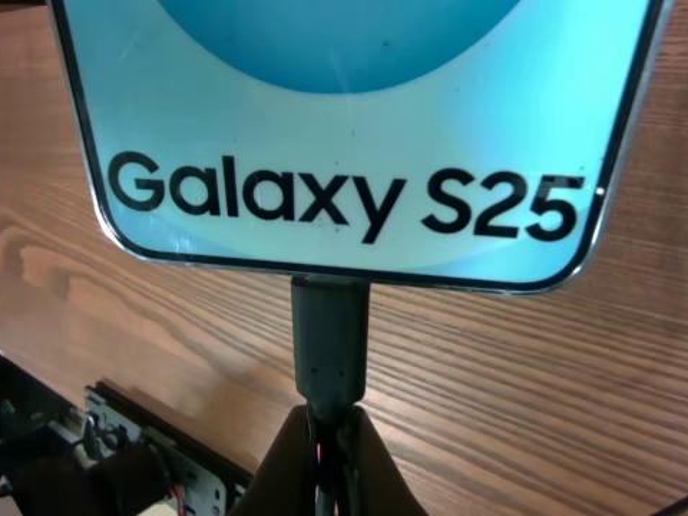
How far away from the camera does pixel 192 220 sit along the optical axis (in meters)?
0.07

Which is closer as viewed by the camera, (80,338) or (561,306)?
(561,306)

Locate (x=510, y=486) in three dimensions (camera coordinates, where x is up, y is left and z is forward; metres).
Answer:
(-0.145, -0.106, 0.297)

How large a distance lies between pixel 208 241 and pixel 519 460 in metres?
0.29

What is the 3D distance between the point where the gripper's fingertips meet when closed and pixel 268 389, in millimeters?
320

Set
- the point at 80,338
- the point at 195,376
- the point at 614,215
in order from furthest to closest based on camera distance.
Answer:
the point at 80,338, the point at 195,376, the point at 614,215

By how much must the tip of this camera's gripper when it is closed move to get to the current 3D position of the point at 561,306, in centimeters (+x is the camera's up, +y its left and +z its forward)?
(0.7, -12.6, 17.1)

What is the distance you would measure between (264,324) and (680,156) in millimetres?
301

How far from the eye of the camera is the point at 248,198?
2.54 inches

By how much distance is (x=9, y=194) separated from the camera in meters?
0.61

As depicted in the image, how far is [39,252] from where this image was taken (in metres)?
0.59

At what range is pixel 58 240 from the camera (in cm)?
55.9

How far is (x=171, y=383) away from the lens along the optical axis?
473 millimetres

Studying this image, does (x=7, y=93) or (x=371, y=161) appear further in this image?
(x=7, y=93)

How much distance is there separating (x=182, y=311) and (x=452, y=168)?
16.86 inches

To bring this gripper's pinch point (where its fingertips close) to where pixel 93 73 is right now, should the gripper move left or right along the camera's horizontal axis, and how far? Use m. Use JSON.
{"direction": "left", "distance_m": 0.029}

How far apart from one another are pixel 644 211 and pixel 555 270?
217 mm

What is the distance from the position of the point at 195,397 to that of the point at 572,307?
35.2 centimetres

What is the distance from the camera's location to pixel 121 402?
1.681 ft

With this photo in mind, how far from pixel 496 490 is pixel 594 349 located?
0.12m

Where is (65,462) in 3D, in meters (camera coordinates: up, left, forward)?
(-0.180, 0.246, 0.399)

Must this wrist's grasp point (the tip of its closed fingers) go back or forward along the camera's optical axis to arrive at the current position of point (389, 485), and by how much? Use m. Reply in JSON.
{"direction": "back", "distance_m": 0.033}

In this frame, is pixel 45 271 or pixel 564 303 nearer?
pixel 564 303

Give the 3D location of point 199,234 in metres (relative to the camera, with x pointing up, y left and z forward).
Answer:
(0.003, 0.021, 0.068)

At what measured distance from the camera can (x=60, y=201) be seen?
21.36 inches

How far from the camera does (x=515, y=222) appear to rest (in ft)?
0.20

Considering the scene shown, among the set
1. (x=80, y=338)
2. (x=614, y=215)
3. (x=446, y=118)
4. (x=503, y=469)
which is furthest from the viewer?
(x=80, y=338)
